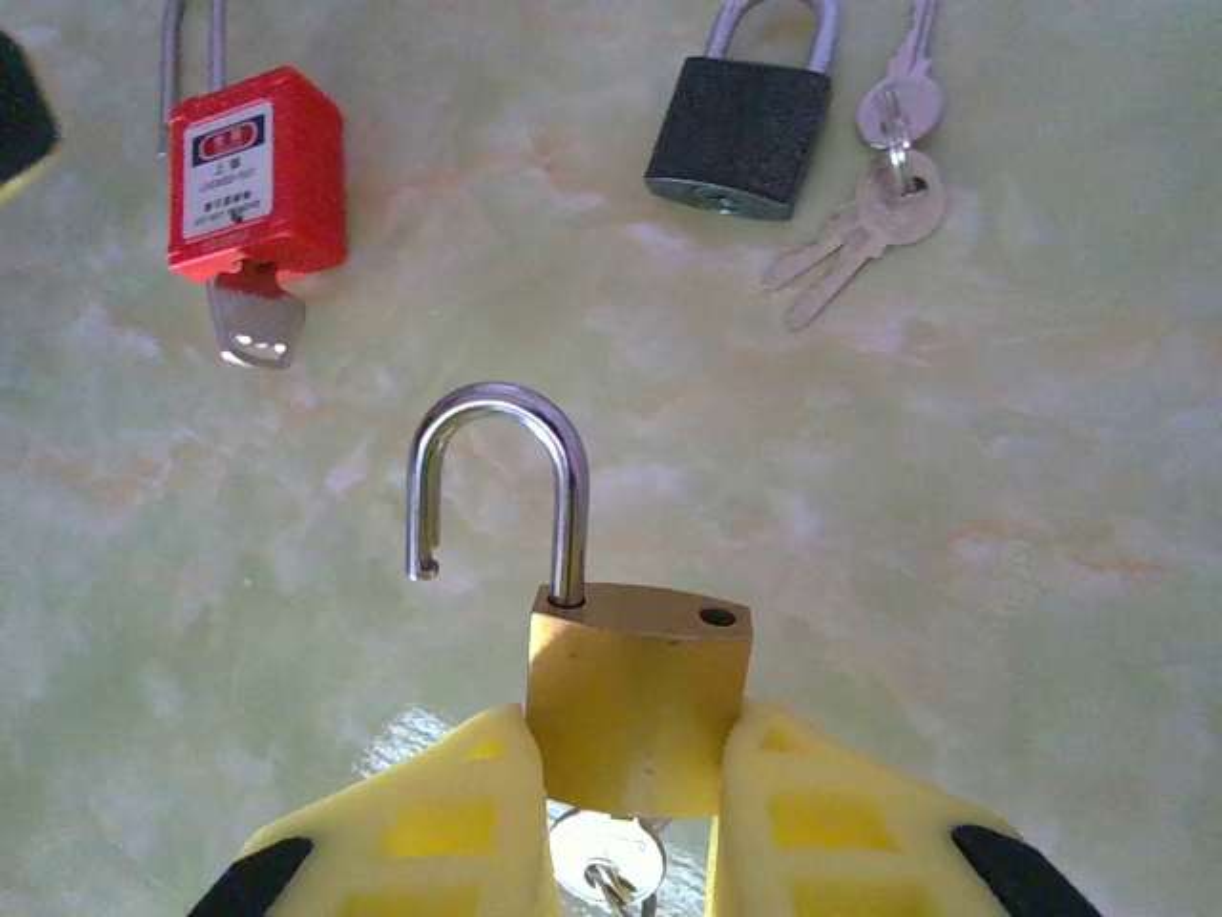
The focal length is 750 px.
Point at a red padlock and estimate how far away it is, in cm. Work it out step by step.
Location: (256, 144)
Endpoints: (170, 184), (342, 184)
Span in pixels = 342 - 170 = 172 px
True span: about 4.2 cm
Distance from the camera = focal length * true span / span in pixels = 750 * 4.2 / 172 = 18.3 cm
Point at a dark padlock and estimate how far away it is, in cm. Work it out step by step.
Location: (745, 119)
Endpoints: (681, 76), (822, 124)
Span in pixels = sqrt((822 - 681)^2 + (124 - 76)^2) = 149 px
True span: about 3.2 cm
Distance from the camera = focal length * true span / span in pixels = 750 * 3.2 / 149 = 16.1 cm
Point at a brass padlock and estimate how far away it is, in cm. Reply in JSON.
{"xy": [638, 667], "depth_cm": 7.9}
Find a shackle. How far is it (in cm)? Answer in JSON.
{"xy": [575, 476], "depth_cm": 8.1}
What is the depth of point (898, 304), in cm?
14.7
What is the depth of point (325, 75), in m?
0.201
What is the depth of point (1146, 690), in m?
0.127
